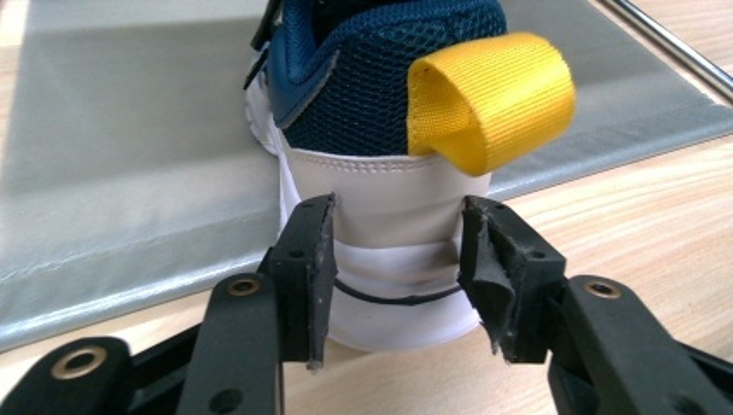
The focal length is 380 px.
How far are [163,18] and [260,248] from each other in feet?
0.63

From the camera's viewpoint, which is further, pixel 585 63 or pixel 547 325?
pixel 585 63

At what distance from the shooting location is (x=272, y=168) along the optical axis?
19.1 cm

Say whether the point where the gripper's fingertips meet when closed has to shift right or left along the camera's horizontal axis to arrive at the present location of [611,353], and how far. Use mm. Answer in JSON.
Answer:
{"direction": "right", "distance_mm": 26}

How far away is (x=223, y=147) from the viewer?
0.642ft

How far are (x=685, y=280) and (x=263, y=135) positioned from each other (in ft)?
0.73

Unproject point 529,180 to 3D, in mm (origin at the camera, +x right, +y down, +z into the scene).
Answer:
(89, -15, 203)

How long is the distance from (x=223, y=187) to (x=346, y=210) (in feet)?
0.32

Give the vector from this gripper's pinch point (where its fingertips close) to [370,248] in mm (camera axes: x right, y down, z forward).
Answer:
(-8, 5, 2)

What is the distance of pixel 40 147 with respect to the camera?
7.26 inches

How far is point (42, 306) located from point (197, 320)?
0.183 ft

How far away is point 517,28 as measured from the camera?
0.965 ft

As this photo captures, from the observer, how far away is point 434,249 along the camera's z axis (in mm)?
117

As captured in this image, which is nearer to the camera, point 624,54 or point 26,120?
point 26,120

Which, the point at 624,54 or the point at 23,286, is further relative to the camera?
the point at 624,54

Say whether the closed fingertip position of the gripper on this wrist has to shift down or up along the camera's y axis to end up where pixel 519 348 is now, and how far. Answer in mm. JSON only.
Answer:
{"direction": "down", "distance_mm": 22}

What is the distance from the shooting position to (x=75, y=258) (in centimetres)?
15.4

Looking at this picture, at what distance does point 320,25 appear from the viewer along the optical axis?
121mm

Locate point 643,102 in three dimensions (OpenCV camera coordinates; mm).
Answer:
(191, -72, 256)

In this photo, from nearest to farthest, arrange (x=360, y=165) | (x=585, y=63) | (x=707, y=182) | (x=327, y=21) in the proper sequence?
1. (x=360, y=165)
2. (x=327, y=21)
3. (x=707, y=182)
4. (x=585, y=63)

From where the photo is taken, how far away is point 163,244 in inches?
6.35

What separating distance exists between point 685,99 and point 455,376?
265mm

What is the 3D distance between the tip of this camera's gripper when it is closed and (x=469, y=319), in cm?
5.3

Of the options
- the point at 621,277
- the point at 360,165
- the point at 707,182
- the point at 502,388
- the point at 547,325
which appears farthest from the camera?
the point at 707,182

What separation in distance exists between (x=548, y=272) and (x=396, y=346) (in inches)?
2.65

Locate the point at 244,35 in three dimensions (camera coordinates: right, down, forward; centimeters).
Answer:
(-8.2, -11.6, 25.0)

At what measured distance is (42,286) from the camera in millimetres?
145
